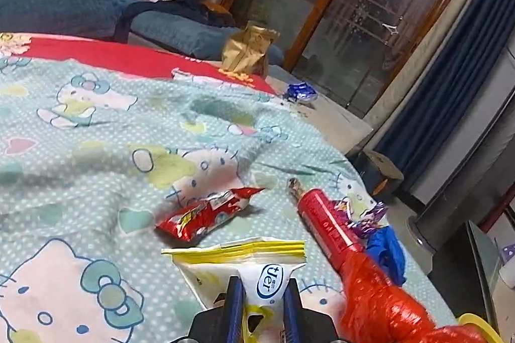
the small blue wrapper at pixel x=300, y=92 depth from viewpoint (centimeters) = 127
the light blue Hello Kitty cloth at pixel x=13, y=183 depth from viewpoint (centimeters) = 16
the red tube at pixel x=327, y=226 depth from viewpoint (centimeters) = 29
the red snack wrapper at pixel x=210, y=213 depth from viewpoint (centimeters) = 25
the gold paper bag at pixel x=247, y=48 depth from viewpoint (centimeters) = 95
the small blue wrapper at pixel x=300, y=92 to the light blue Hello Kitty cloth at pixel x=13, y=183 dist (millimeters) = 1258
